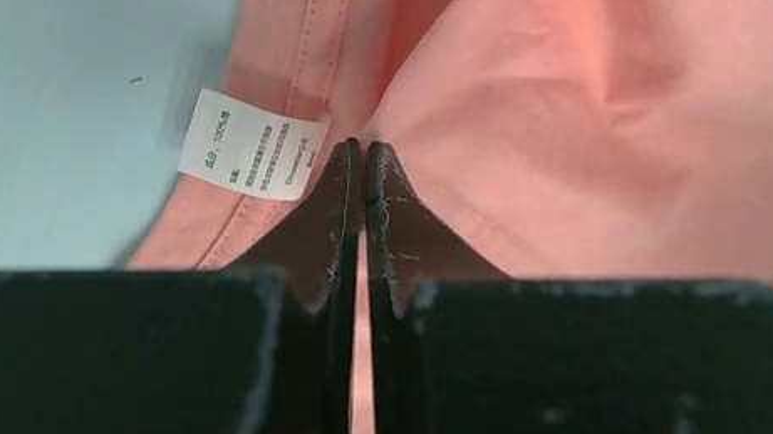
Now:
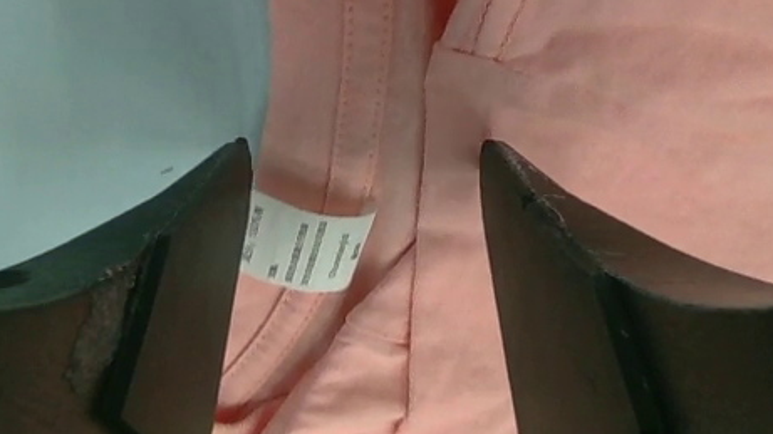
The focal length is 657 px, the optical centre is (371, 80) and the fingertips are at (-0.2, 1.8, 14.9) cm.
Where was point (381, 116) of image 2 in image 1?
[342, 25]
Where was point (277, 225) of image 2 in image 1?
[242, 129]
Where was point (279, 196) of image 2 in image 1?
[245, 99]
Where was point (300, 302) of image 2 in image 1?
[256, 214]
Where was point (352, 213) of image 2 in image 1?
[311, 117]
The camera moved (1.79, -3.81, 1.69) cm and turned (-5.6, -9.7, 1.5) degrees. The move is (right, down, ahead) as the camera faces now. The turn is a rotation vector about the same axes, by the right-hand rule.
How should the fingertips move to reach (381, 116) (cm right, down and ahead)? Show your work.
Match in image 1: (342, 25)
Lens distortion: small
Corrected for the turn = (342, 25) rotated by (5.6, 9.7, -1.5) degrees = (452, -42)
Disparity in y = -42 - 116 = -158 px
Pixels from centre = -42 - 80 = -122 px
Depth = (focal length * move down - pixels from centre * move ahead) / disparity = (657 * (-3.81) - (-122) * 1.69) / (-158) = (-2503.17 - (-206.18)) / (-158) = -2296.99 / (-158) = 14.5 cm
Right of the camera = (x - centre x) * depth / focal length = (381 - 371) * 14.5 / 657 = 0.2 cm
Down from the camera = (y - centre y) * depth / focal length = (116 - 80) * 14.5 / 657 = 0.8 cm
From the fingertips = (right, down, depth) - fingertips = (0.2, 0.8, 14.5) - (-0.2, 1.8, 14.9) = (0.4, -1.0, -0.4) cm
If I closed now, would that point be between the fingertips? yes
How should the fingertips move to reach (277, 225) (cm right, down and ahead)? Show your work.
Match in image 1: (242, 129)
Lens distortion: small
Corrected for the turn = (242, 129) rotated by (5.6, 9.7, -1.5) degrees = (356, 66)
Disparity in y = 66 - 225 = -159 px
Pixels from centre = 66 - 80 = -14 px
Depth = (focal length * move down - pixels from centre * move ahead) / disparity = (657 * (-3.81) - (-14) * 1.69) / (-159) = (-2503.17 - (-23.66)) / (-159) = -2479.51 / (-159) = 15.6 cm
Right of the camera = (x - centre x) * depth / focal length = (277 - 371) * 15.6 / 657 = -2.2 cm
Down from the camera = (y - centre y) * depth / focal length = (225 - 80) * 15.6 / 657 = 3.4 cm
From the fingertips = (right, down, depth) - fingertips = (-2.2, 3.4, 15.6) - (-0.2, 1.8, 14.9) = (-2.0, 1.6, 0.7) cm
If I closed now, would that point be between the fingertips? maybe
